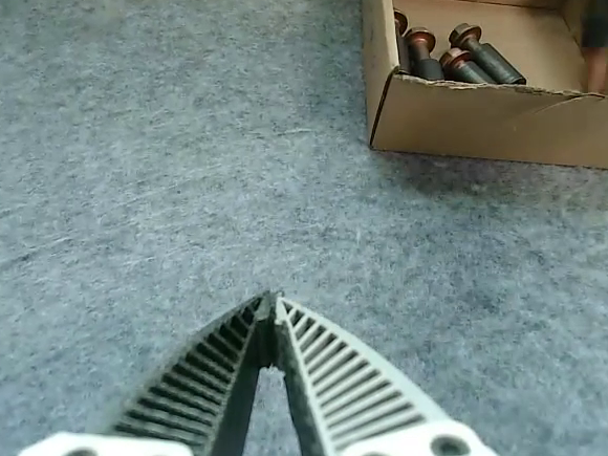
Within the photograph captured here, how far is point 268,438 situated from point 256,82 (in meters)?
0.19

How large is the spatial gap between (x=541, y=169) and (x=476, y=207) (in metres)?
0.05

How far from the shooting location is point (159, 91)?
267 millimetres

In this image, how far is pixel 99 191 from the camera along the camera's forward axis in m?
0.23

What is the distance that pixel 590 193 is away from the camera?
0.25 m

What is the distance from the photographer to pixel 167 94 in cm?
26.6

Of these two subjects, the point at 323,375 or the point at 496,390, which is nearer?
the point at 323,375

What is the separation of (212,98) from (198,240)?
3.74 inches

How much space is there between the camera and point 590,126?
0.763ft

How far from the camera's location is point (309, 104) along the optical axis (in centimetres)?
27.0

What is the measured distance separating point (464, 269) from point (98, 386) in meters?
0.16

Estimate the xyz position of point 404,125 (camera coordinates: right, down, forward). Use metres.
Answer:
(0.050, -0.051, 0.238)

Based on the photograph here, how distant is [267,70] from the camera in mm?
284

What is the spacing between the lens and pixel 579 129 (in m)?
0.23

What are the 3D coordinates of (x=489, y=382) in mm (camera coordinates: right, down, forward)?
(73, 61, 188)

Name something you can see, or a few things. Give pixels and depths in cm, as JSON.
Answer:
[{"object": "box", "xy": [492, 122], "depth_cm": 23.1}]

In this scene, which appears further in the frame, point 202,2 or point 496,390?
point 202,2

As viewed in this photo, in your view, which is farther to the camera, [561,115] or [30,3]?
[30,3]
